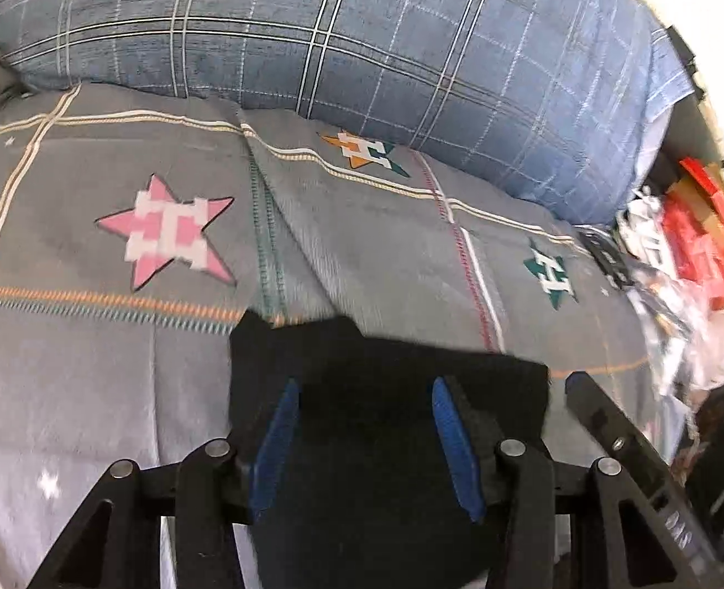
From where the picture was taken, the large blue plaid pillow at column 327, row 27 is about 27.8cm away.
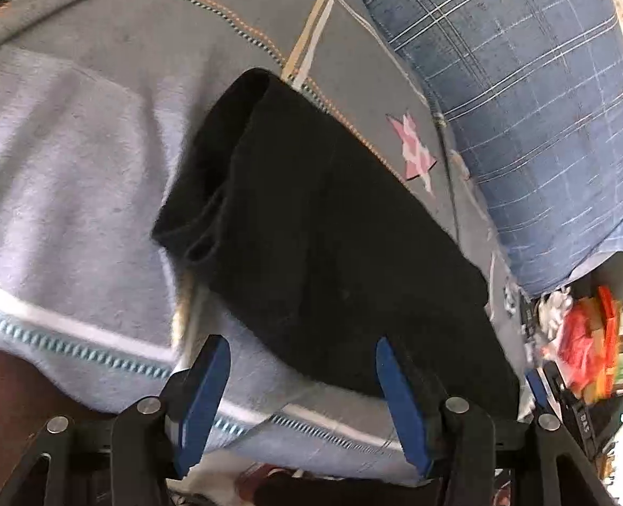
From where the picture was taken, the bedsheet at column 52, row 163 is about 10.0cm away.
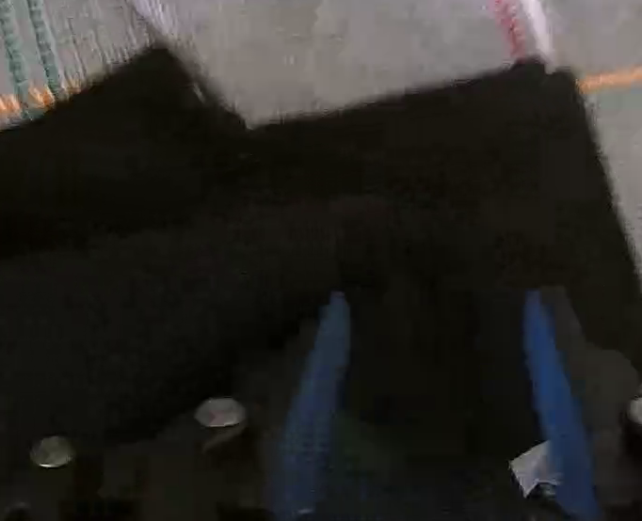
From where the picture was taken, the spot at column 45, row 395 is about 11.3cm away.
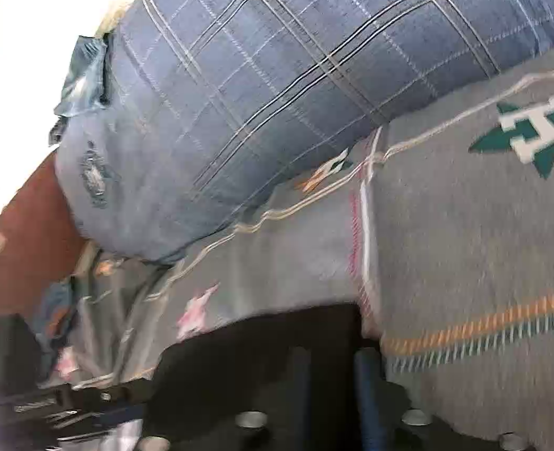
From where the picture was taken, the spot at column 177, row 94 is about 46.9cm away.
